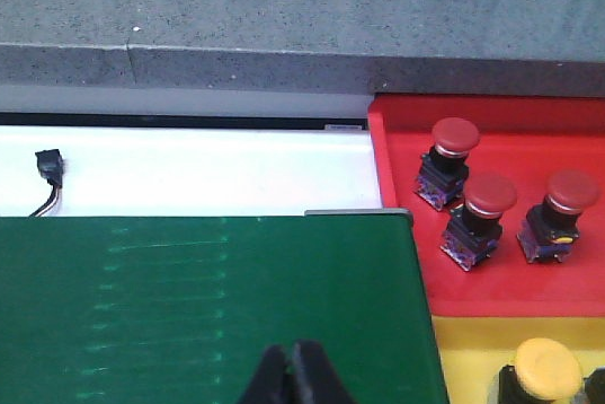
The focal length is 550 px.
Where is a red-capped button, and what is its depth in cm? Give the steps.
Pixel: (455, 134)
Endpoints: (433, 135), (479, 135)
Span in pixels = 479 - 433 = 46 px
True span ~ 3.6 cm
Depth = focal length * true span / span in pixels = 550 * 3.6 / 46 = 43.0 cm
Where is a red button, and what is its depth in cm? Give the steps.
Pixel: (490, 194)
Endpoints: (464, 195), (516, 195)
Span in pixels = 516 - 464 = 52 px
True span ~ 3.6 cm
Depth = focal length * true span / span in pixels = 550 * 3.6 / 52 = 38.1 cm
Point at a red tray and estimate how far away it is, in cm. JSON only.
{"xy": [533, 135], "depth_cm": 55.5}
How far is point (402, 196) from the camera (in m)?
0.503
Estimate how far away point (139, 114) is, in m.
0.561
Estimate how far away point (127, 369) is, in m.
0.322
